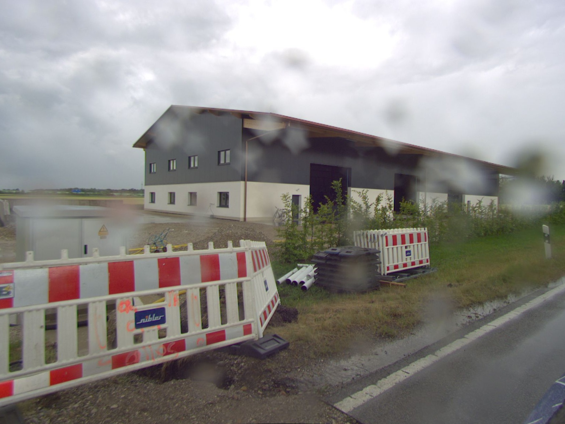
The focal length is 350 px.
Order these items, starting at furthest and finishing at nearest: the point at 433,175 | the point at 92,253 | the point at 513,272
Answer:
the point at 433,175, the point at 92,253, the point at 513,272

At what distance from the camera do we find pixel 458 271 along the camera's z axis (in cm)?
831

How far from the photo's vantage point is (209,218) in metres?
28.7

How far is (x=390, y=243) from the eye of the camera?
8.45 m

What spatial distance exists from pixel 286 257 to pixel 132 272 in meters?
5.60

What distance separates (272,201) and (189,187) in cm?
970

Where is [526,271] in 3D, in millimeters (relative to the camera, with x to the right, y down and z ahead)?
(5055, 1192, 7236)

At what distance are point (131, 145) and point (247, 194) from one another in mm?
23922

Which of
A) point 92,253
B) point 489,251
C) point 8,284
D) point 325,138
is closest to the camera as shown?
point 92,253

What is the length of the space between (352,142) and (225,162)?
45.4ft

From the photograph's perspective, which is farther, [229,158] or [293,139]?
[293,139]

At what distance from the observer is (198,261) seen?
11.4 metres

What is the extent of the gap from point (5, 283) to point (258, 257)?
23.5 ft

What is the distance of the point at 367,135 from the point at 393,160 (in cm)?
1311

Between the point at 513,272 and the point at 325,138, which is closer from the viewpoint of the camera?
the point at 513,272

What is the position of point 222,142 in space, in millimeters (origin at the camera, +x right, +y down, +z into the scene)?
(-4994, -5602, 29266)

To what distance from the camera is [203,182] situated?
31963 millimetres

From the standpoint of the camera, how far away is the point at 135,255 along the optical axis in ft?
40.6

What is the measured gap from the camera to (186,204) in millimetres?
34704

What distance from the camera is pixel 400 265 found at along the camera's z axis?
337 inches

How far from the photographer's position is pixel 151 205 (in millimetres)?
42114

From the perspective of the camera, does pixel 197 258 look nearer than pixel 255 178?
Yes

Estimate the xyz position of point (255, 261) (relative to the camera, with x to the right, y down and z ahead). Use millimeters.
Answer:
(-895, 1548, 11507)
